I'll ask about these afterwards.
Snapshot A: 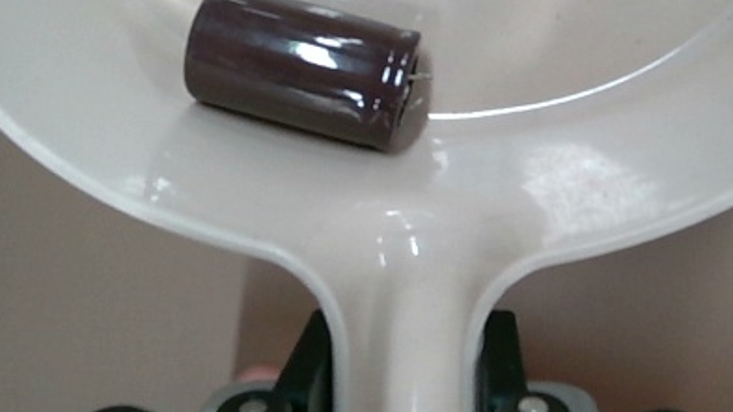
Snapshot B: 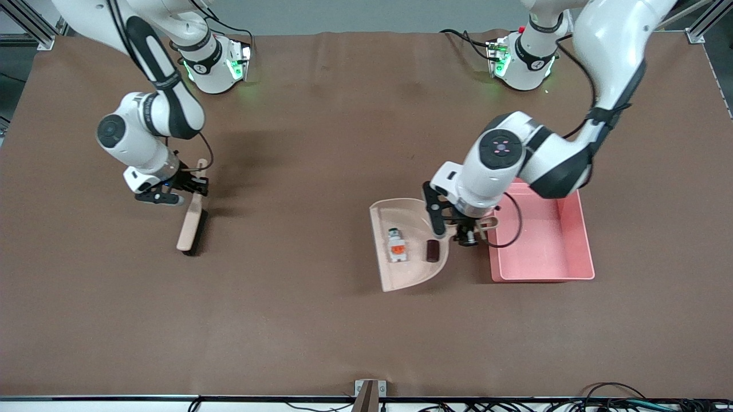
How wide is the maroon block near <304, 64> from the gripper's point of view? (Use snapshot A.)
The maroon block near <304, 64>: about 1.2 inches.
